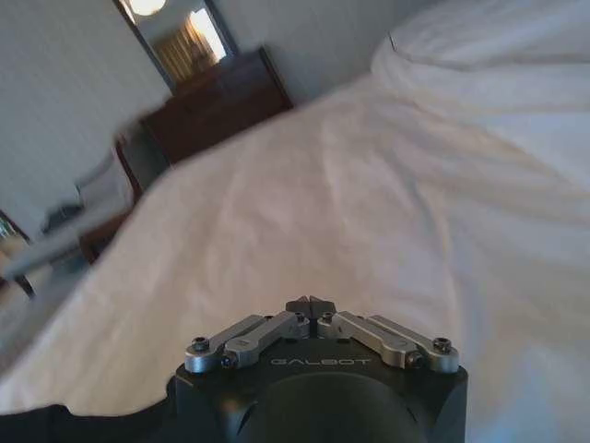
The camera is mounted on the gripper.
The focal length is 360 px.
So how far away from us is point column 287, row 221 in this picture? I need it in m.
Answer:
0.660 m
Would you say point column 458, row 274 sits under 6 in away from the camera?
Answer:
no
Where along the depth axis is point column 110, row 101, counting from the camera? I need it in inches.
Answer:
123.5 in
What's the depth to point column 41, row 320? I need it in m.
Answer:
2.657 m
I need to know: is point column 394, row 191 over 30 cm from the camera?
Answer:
yes
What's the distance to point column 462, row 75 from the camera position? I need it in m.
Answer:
0.626 m
